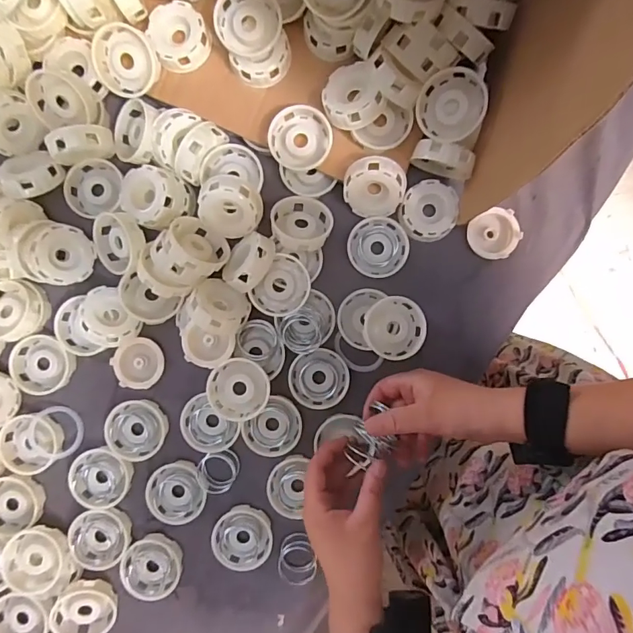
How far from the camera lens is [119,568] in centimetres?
44.9

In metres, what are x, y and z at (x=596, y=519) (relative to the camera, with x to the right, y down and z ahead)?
(0.147, 0.107, 0.232)

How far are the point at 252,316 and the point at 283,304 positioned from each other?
34mm

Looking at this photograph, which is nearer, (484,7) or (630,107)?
(484,7)

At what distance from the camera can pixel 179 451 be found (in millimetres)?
458

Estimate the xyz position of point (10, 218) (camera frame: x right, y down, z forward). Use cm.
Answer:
(-29.5, -9.5, 42.7)

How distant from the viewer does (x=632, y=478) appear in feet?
0.801

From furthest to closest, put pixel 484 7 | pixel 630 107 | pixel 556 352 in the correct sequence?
pixel 556 352 → pixel 630 107 → pixel 484 7

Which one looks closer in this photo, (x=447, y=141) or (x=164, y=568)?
(x=447, y=141)

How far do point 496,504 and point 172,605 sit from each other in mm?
347

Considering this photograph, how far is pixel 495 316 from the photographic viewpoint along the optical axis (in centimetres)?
45.9

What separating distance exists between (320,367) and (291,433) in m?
0.074

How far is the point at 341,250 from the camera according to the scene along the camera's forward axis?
45.9cm

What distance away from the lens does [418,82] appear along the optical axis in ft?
1.311

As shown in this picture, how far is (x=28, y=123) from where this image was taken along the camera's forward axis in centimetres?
44.8

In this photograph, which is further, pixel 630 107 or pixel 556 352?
pixel 556 352

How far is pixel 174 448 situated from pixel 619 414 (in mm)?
395

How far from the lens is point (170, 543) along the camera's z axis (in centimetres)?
46.6

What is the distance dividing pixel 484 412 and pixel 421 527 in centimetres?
25.5

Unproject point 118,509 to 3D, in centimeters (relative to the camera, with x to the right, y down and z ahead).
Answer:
(-20.6, 20.1, 46.1)

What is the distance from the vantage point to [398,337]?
439 mm

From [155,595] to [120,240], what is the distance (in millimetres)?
364

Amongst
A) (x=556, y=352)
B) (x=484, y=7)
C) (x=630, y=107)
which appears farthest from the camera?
(x=556, y=352)
